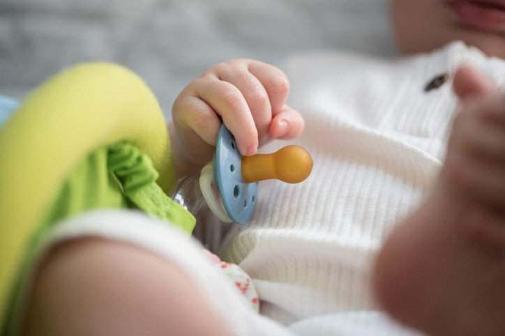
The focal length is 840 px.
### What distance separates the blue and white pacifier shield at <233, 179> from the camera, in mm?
336mm

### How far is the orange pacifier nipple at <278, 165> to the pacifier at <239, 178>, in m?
0.017m

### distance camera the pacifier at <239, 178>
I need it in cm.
34.3cm

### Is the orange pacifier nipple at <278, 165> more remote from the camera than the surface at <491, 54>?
No

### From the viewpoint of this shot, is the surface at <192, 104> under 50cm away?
Yes

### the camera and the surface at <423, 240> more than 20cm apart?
Yes

